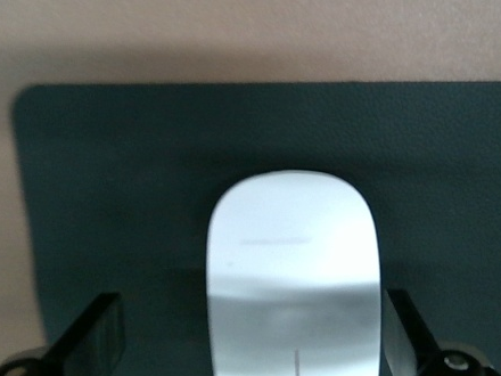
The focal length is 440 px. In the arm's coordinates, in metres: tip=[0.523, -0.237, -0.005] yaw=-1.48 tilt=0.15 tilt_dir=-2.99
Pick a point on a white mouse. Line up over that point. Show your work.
White mouse: pixel (294, 282)
Spot straight below the gripper: (255, 299)
Error right in the image ~ 0.014 m
Error up in the image ~ 0.015 m
Image right, in the arm's axes = (cos(yaw), sin(yaw)) = (cos(-1.48), sin(-1.48)) = (0.091, -0.996)
Image up, in the arm's axes = (-sin(yaw), cos(yaw)) = (0.996, 0.091)
Move = error right * image right + error up * image up = 0.014 * (0.091, -0.996) + 0.015 * (0.996, 0.091) = (0.016, -0.013) m
New position = tip + move = (0.523, -0.237) + (0.016, -0.013) = (0.539, -0.250) m
Distance to move = sqrt(0.016**2 + (-0.013)**2) = 0.021 m
Lined up before moving (within 0.02 m)? 0.021 >= 0.02, so no
